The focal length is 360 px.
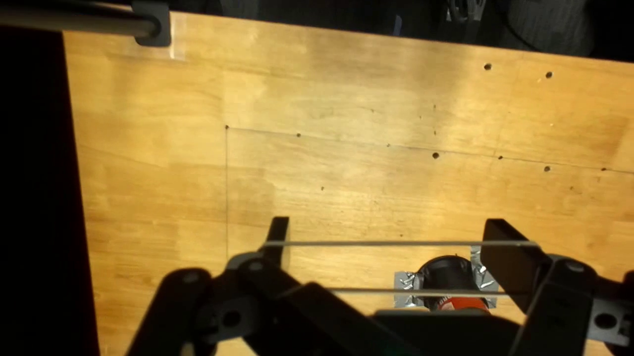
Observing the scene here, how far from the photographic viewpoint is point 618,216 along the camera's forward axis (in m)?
0.538

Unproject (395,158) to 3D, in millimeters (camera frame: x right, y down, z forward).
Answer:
(110, -30, 524)

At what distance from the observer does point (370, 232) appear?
56.3cm

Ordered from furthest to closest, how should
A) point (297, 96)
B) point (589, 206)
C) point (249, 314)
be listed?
1. point (589, 206)
2. point (297, 96)
3. point (249, 314)

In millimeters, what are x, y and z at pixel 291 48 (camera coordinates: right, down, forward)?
(-36, -174, 482)

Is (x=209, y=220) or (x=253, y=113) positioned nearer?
(x=253, y=113)

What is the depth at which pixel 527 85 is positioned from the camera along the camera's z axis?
482 mm

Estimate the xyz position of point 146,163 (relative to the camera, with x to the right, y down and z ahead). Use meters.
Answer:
(-0.258, -0.025, 0.546)

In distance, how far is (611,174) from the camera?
51.7cm

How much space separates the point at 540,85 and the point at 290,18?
84.1cm

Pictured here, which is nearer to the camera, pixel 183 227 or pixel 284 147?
pixel 284 147

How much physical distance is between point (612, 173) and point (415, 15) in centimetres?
77.9

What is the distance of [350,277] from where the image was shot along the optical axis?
0.591 metres

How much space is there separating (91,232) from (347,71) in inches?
18.94

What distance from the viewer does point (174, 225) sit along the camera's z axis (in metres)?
0.578

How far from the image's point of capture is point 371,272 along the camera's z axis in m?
0.586

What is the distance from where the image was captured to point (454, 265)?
1.851 feet

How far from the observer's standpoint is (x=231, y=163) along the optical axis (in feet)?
1.767

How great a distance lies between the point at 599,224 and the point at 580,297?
57.3cm

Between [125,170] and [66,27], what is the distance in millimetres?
272

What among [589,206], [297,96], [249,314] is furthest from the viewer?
[589,206]

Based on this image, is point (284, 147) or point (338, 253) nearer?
point (284, 147)

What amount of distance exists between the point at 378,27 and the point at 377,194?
766 mm
